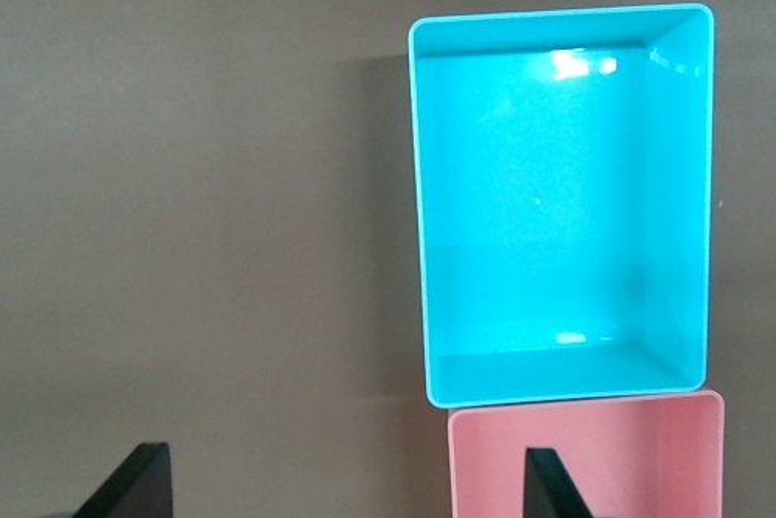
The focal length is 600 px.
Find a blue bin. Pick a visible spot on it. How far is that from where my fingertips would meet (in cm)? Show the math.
Where the fingertips would meet: pixel (353, 461), depth ~ 16.4 cm
Blue bin: pixel (563, 122), depth ~ 57.6 cm
Forward = object depth - fingertip depth = 57.6 - 16.4 = 41.2 cm
Right of the fingertips ~ 17.5 cm
Down from the fingertips ~ -17.5 cm
Straight-line distance = sqrt(forward**2 + right**2 + down**2) = sqrt(41.2**2 + 17.5**2 + (-17.5)**2) = 48.1 cm
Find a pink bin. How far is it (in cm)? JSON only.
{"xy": [643, 458], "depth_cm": 62.2}
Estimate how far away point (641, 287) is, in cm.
59.8
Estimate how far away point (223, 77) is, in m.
0.566
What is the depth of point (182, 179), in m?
0.579
